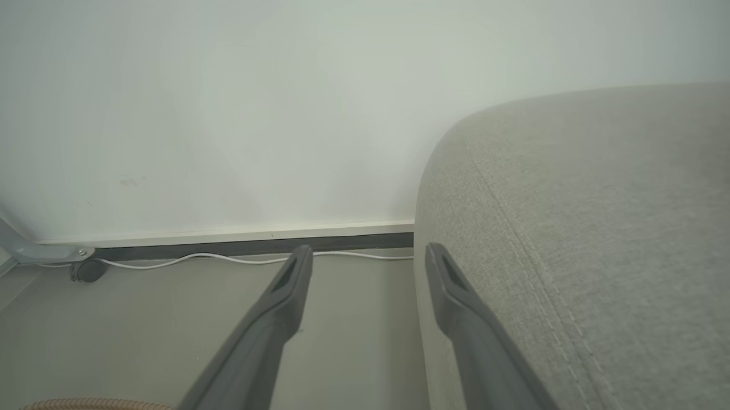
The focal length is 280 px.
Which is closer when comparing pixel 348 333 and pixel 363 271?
pixel 348 333

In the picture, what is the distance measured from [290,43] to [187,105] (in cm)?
20.1

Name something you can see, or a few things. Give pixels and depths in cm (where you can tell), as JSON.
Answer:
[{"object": "white cable", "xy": [240, 261]}, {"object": "seat", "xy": [599, 227], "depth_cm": 12.8}]

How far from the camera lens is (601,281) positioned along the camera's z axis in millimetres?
111

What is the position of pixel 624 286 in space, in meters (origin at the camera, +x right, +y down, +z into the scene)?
(0.101, 0.023, 0.105)

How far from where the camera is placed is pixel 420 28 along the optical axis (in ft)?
1.222

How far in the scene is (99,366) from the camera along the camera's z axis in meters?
0.476

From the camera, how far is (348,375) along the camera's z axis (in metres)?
0.426

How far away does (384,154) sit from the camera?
497 millimetres

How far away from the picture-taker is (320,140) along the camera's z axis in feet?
1.590

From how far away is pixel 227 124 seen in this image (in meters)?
0.472

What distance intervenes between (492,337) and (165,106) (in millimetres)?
571

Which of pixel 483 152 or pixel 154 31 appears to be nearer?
pixel 483 152

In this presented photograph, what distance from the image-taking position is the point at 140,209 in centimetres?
60.2

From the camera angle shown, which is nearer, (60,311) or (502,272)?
(502,272)

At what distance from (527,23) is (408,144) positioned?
227mm

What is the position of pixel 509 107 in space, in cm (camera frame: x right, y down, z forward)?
(14.7, -12.1, 28.2)

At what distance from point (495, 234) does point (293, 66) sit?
386mm
